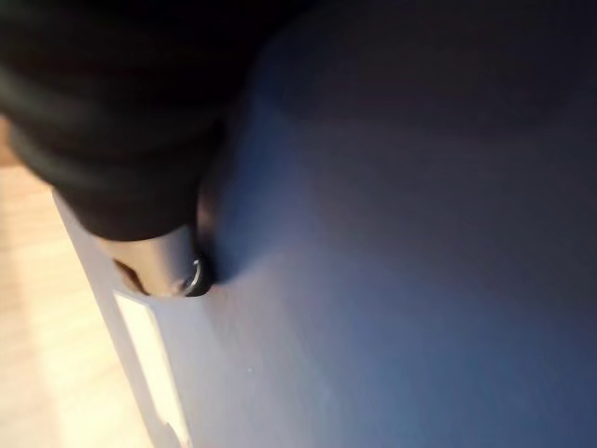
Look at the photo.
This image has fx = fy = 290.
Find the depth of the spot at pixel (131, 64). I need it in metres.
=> Around 0.048 m.
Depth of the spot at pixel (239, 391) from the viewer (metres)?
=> About 0.122 m.
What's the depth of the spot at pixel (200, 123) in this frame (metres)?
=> Around 0.065 m.
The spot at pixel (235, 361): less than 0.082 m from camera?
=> nope
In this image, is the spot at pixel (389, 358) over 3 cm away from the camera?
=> yep
